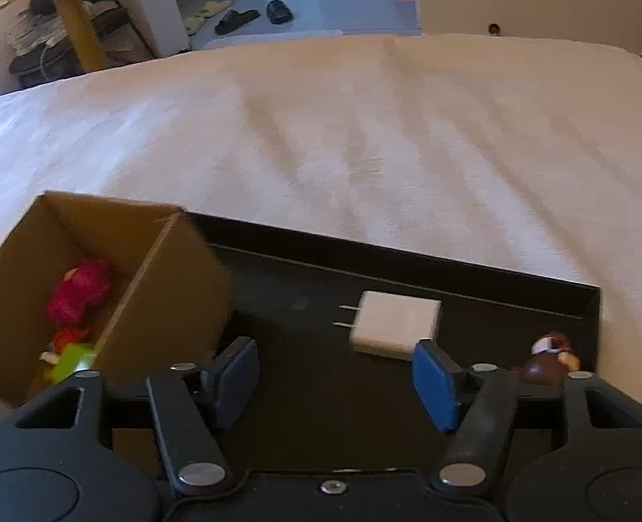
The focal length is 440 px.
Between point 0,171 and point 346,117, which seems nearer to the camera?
point 346,117

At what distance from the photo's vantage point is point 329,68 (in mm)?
524

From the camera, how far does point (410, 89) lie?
17.86 inches

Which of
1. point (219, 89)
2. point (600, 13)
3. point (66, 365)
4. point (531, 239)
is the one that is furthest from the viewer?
point (600, 13)

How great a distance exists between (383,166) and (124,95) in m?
0.471

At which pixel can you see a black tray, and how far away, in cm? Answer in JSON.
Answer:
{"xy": [494, 289], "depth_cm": 25.6}

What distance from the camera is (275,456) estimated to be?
0.770 feet

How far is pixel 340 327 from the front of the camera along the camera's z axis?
27.9 cm

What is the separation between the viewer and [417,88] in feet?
1.485

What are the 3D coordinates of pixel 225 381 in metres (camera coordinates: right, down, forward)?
(-0.022, 0.028, 0.098)

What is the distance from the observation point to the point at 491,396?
0.260 ft

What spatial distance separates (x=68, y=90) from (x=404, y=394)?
83.6 cm

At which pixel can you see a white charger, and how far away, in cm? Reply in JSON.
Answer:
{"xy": [396, 330], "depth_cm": 24.9}

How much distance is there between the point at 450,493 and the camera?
0.053 meters

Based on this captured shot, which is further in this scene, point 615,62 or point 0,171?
point 0,171

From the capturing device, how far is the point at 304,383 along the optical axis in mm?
260

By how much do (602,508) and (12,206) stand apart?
64.3 cm

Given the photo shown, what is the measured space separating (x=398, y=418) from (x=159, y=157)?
0.388 m

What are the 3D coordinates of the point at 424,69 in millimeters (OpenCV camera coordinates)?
(122, -227, 478)
